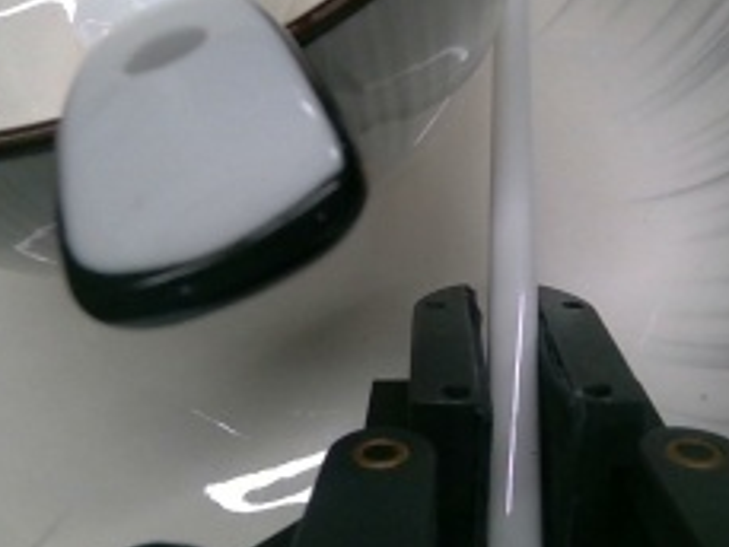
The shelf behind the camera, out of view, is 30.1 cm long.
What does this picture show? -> A black gripper is at a slim white rod, with a rounded white and black object and part of a brown-rimmed bowl nearby on a pale, shiny surface.
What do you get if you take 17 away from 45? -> 28
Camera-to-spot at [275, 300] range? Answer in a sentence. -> The range from the camera to the spot at [275, 300] is 12.8 cm.
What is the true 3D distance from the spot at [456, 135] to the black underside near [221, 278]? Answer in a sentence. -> The real-world distance between the spot at [456, 135] and the black underside near [221, 278] is approximately 10.7 cm.
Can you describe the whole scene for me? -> Two black jaws reach in from the bottom of the view, with a thin white rod running between them. To the upper left is a rounded object with a white top and a black lower edge, in front of part of a bowl with a brown rim. The surface underneath is pale and glossy, with bright reflections and faint grey streaks on the right.
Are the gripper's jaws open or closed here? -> Nearly closed, around a white rod
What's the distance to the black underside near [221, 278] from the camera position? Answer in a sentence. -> The range from the camera to the black underside near [221, 278] is 3.7 cm.
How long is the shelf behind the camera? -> The shelf behind the camera is 30.1 cm long.
